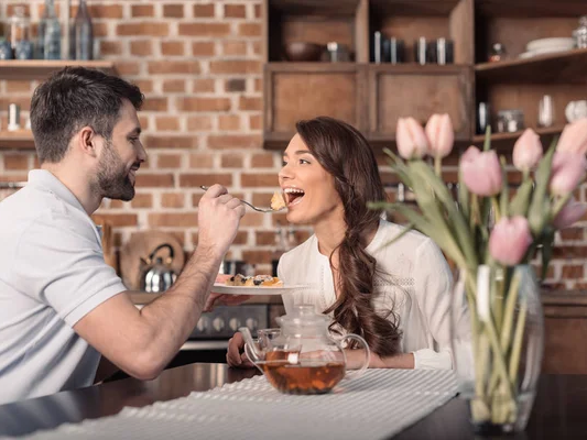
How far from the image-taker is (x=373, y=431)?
3.44ft

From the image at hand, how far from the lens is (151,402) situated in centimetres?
130

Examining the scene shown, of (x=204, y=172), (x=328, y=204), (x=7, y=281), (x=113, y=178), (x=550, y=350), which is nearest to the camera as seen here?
(x=7, y=281)

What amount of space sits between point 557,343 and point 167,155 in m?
1.87

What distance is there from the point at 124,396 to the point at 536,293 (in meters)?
0.69

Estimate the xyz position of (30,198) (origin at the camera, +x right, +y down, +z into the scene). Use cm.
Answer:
(-51, -4, 162)

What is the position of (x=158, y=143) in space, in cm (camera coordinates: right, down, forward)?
(-62, -35, 382)

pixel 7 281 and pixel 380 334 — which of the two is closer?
pixel 7 281

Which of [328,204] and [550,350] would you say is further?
[550,350]

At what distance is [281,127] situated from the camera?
11.7ft

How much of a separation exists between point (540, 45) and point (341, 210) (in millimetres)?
1742

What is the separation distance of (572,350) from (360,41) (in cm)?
159

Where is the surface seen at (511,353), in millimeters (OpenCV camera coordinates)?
(262, 161, 1007)

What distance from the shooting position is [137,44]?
384 centimetres

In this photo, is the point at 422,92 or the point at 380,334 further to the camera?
the point at 422,92

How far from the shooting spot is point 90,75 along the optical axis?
6.28 ft

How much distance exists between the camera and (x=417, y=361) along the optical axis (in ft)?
6.20

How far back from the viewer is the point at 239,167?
12.5ft

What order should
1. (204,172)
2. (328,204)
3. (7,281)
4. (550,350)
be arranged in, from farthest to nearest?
(204,172)
(550,350)
(328,204)
(7,281)

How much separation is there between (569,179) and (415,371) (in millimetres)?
736

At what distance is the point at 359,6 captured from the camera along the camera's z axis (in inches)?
146

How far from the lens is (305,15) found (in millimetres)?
3850

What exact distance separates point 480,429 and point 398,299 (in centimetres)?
113
